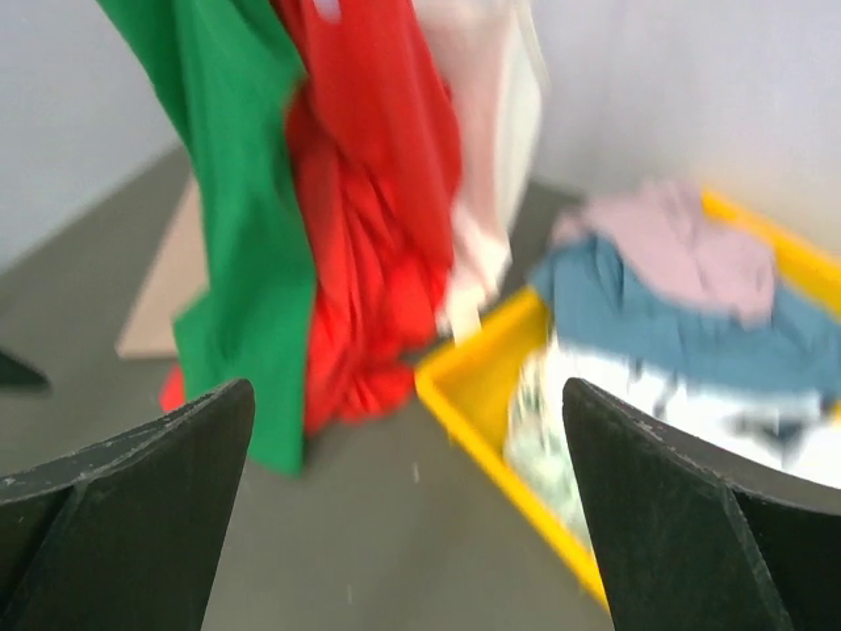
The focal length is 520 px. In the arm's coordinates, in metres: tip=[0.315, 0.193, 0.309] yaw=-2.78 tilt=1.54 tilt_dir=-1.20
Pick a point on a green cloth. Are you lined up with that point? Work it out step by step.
Green cloth: at (220, 59)
Where the gripper would land, going straight down: (440, 594)
Offset right in the picture ≈ -0.118 m
Offset up in the picture ≈ 0.235 m
Picture right, in the arm's axes = (cos(yaw), sin(yaw)) = (cos(-2.78), sin(-2.78)) = (-0.935, -0.354)
Picture up, in the arm's axes = (-sin(yaw), cos(yaw)) = (0.354, -0.935)
Move = offset right · picture right + offset up · picture up = -0.118 · (-0.935, -0.354) + 0.235 · (0.354, -0.935) = (0.194, -0.178) m
Target = tip + move = (0.315, 0.193) + (0.194, -0.178) = (0.509, 0.015) m
Length of the move = √(0.194² + (-0.178)²) = 0.263 m
Lined up (within 0.02 m)? 0.263 ≥ 0.02, so no
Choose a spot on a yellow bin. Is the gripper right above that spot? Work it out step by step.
Yellow bin: at (465, 381)
Where the gripper would land, going straight down: (440, 594)
Offset right in the picture ≈ 0.027 m
Offset up in the picture ≈ 0.174 m
Picture right, in the arm's axes = (cos(yaw), sin(yaw)) = (cos(-2.78), sin(-2.78)) = (-0.935, -0.354)
Picture up, in the arm's axes = (-sin(yaw), cos(yaw)) = (0.354, -0.935)
Move = offset right · picture right + offset up · picture up = 0.027 · (-0.935, -0.354) + 0.174 · (0.354, -0.935) = (0.036, -0.172) m
Target = tip + move = (0.315, 0.193) + (0.036, -0.172) = (0.351, 0.021) m
Length of the move = √(0.036² + (-0.172)²) = 0.176 m
Lined up (within 0.02 m)? 0.176 ≥ 0.02, so no
